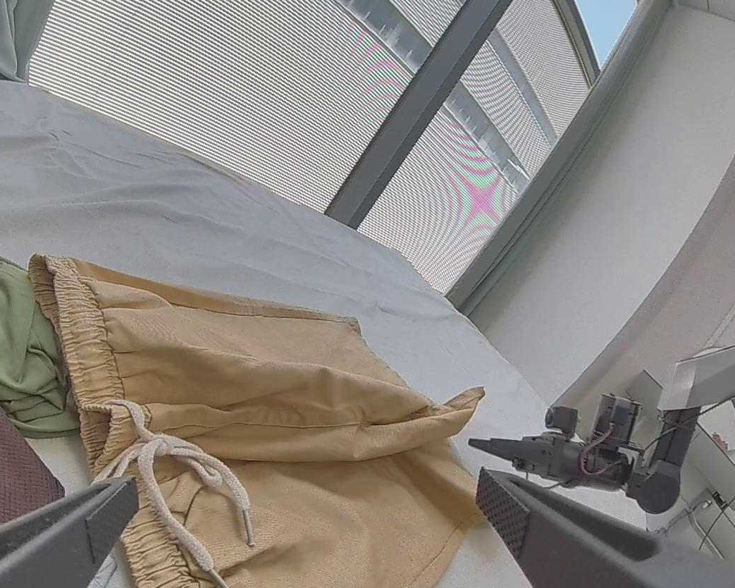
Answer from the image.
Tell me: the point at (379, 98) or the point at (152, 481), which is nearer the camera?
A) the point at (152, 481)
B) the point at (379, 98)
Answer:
A) the point at (152, 481)
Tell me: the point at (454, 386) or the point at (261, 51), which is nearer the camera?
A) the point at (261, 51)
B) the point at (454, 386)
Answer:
B) the point at (454, 386)
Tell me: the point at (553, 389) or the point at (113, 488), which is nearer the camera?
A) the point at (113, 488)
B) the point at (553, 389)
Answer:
A) the point at (113, 488)
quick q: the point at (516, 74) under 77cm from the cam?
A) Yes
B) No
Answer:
B) No
